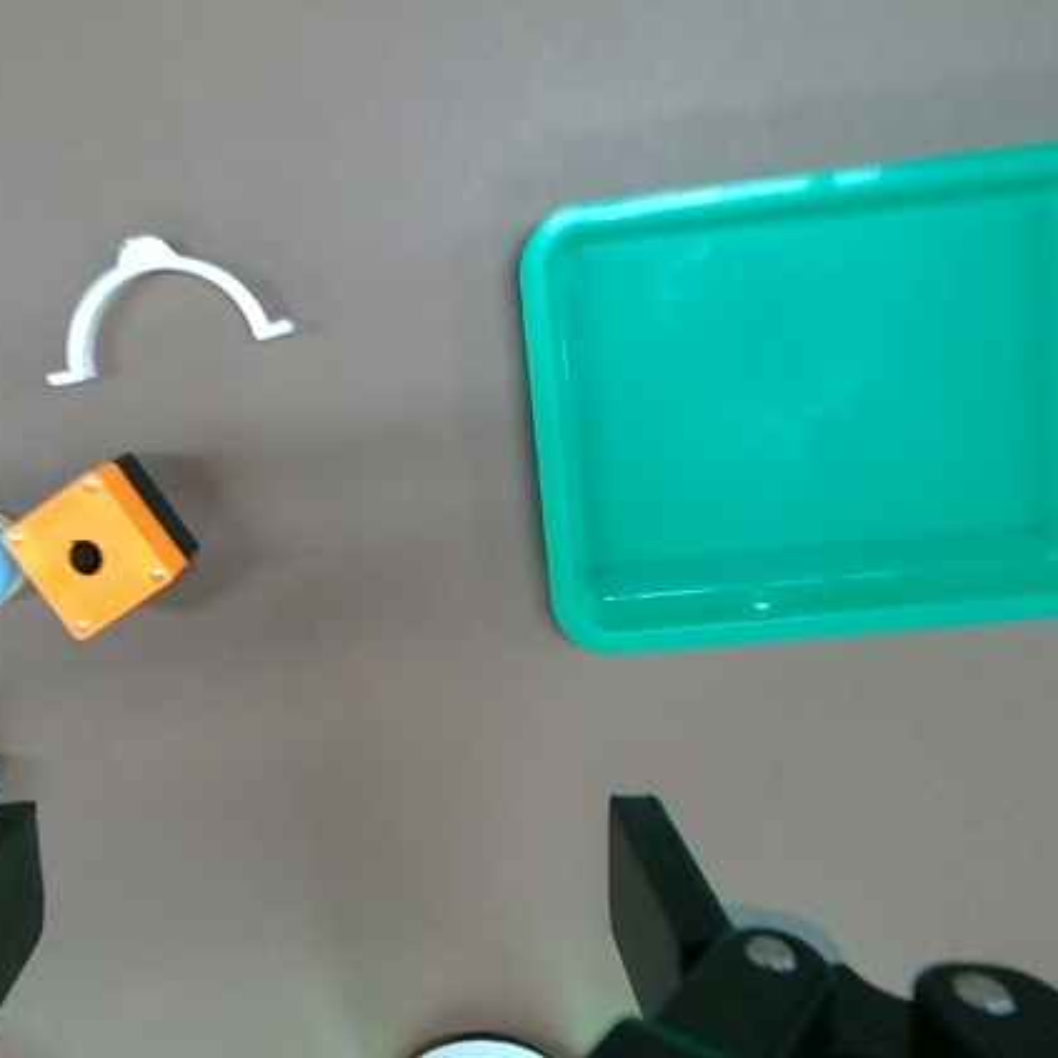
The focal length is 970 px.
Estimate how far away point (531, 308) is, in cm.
54.2
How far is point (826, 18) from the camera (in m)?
0.52
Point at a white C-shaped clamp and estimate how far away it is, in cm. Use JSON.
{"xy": [146, 253], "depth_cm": 56.5}
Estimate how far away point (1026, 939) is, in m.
0.62
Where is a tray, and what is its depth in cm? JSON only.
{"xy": [841, 403], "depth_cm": 56.0}
